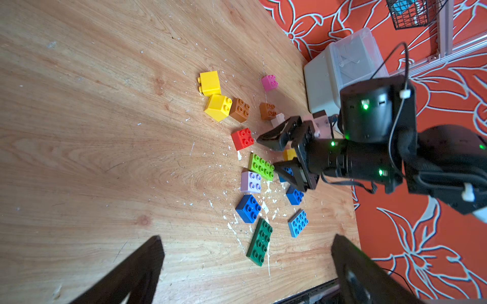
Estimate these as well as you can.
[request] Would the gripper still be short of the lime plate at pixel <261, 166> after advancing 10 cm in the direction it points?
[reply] yes
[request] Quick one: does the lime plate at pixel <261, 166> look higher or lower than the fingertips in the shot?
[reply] higher
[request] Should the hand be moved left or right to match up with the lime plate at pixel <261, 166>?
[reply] right
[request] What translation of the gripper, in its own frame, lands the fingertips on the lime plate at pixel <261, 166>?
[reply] 3.1 cm right, 9.8 cm down, 22.6 cm forward
